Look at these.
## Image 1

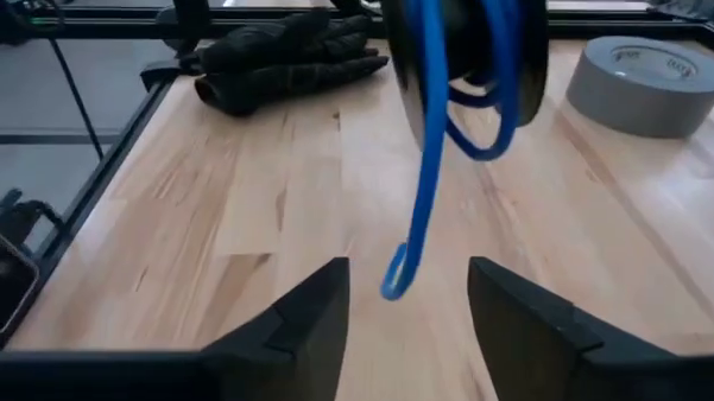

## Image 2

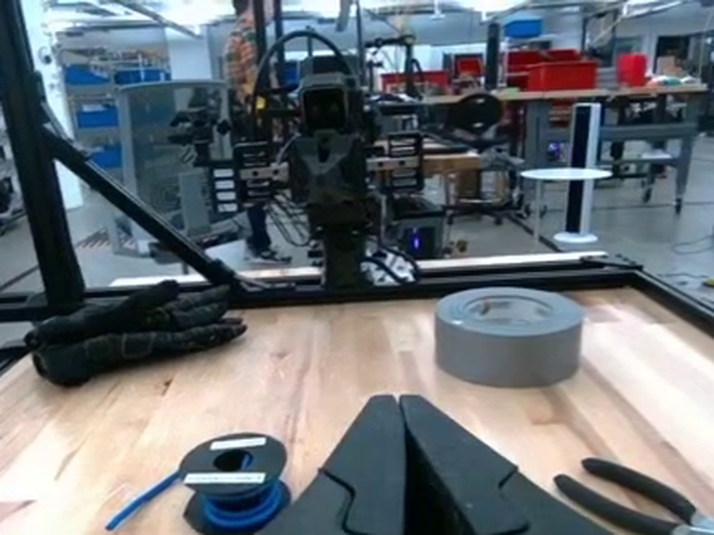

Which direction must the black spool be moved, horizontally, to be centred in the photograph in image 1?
left
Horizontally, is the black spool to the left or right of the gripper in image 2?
left
